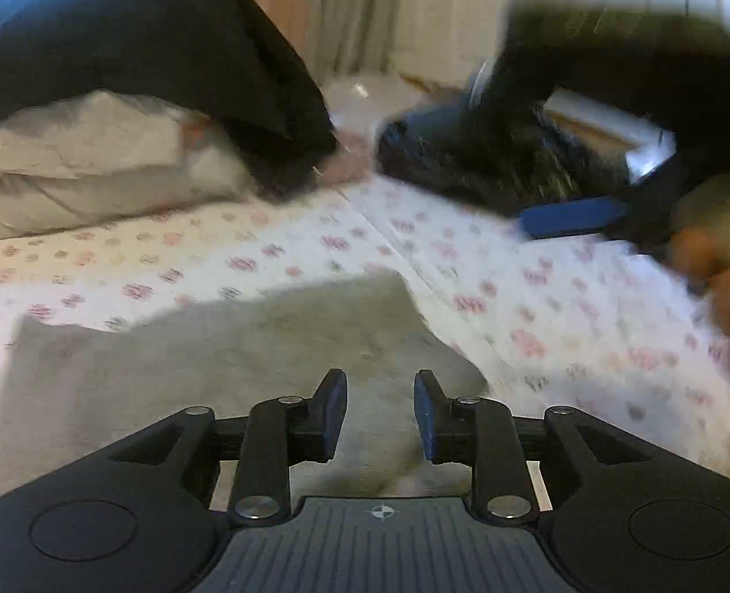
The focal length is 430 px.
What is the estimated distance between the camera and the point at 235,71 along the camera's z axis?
523mm

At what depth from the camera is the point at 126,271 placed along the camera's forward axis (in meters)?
0.430

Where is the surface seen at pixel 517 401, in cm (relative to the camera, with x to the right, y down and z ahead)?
(11.5, 8.1, 30.3)

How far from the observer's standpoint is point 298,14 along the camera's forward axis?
110.7cm

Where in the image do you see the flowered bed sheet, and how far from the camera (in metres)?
(530,302), 0.420 metres

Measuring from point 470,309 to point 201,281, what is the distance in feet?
0.903

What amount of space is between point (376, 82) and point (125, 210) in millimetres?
932

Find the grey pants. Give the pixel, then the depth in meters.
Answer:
(215, 353), 0.273 meters

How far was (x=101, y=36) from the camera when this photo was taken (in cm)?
41.5

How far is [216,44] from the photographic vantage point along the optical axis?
505 millimetres

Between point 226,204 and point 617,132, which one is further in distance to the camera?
point 617,132

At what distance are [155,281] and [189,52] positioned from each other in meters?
0.321

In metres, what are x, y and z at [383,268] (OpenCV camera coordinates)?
(0.019, -0.030, 0.459)

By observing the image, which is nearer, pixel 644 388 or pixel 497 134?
pixel 644 388

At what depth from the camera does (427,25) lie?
3.636 ft

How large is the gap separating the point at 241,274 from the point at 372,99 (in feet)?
2.672

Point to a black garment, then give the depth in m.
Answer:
[128,44], 0.430 m

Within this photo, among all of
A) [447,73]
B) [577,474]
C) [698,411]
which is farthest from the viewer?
[447,73]

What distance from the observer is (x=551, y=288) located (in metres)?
0.445

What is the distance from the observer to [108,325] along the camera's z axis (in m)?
0.352
